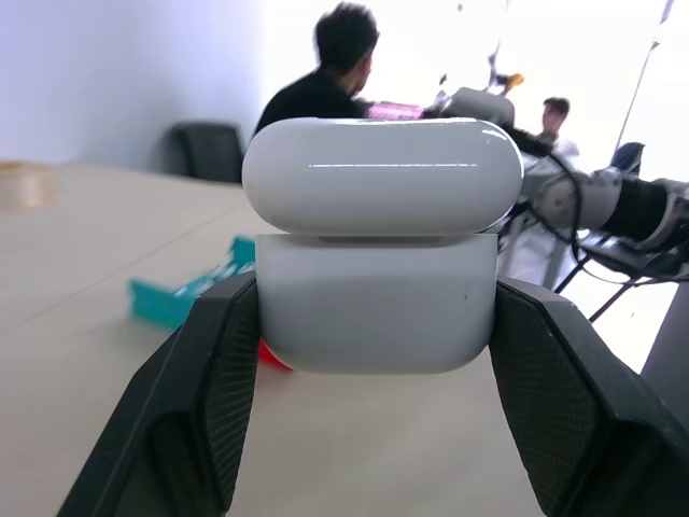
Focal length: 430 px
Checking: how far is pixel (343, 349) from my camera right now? 8.7 cm.
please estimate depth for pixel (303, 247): 8.5 cm.
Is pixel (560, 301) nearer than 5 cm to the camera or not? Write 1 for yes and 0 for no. 0
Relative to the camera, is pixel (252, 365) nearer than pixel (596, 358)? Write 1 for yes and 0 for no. 0
